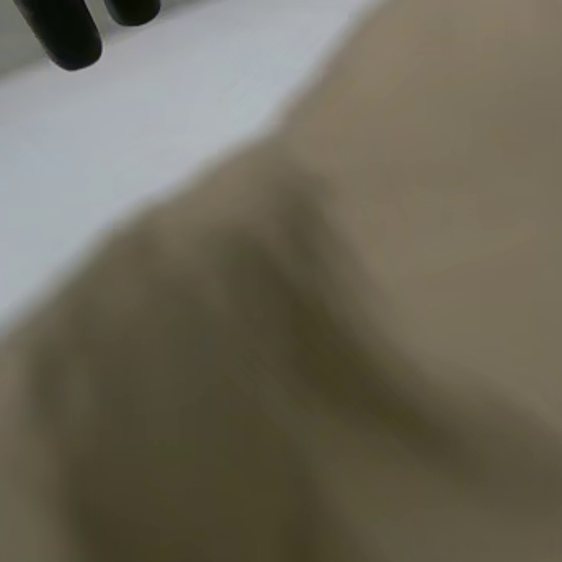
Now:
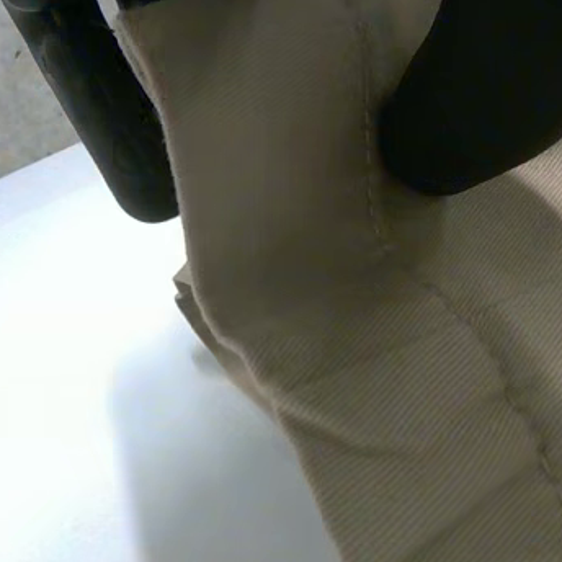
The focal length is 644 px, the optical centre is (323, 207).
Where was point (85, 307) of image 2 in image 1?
out of view
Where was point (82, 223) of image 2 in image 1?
out of view
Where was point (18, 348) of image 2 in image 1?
out of view
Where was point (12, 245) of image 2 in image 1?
out of view
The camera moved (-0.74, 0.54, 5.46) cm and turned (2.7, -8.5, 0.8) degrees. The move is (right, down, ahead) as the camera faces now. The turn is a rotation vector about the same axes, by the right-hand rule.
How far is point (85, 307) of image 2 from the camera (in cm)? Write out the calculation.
In image 1: out of view, so can't triangulate
Estimated depth ≈ 36.0 cm
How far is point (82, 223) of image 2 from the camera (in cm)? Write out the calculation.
In image 1: out of view, so can't triangulate
Estimated depth ≈ 46.7 cm
